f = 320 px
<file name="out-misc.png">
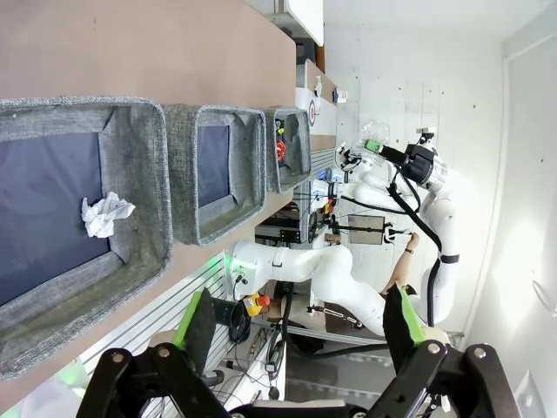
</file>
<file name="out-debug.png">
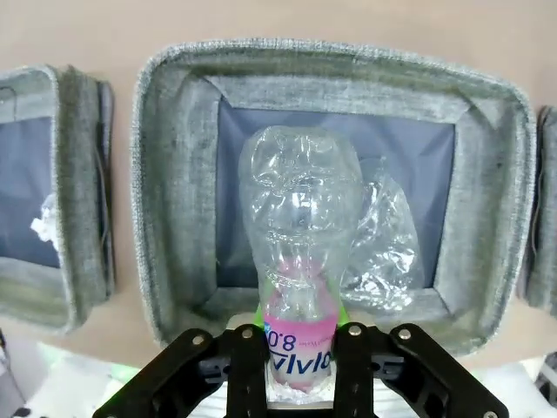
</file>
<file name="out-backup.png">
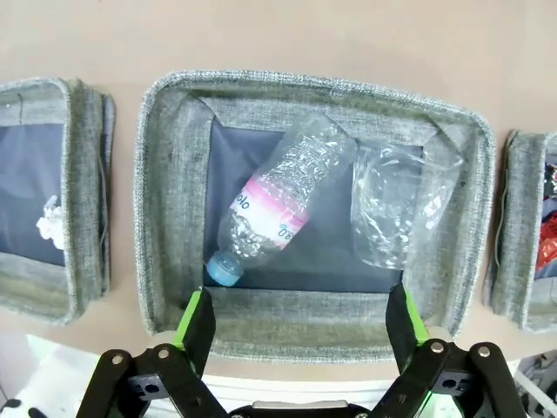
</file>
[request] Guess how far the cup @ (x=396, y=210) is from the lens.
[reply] 0.3 m
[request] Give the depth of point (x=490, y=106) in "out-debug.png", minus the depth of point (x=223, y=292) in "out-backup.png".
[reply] -0.1 m
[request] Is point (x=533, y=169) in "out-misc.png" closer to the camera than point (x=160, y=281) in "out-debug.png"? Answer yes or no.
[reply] No
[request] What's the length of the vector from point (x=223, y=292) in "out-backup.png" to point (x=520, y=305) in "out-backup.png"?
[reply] 0.3 m
